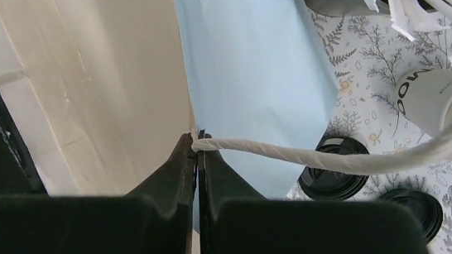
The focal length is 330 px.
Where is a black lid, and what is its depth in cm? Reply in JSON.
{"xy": [421, 204], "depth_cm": 41.6}
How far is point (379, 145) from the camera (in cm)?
40.8
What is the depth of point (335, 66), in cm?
38.8
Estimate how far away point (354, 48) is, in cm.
38.2
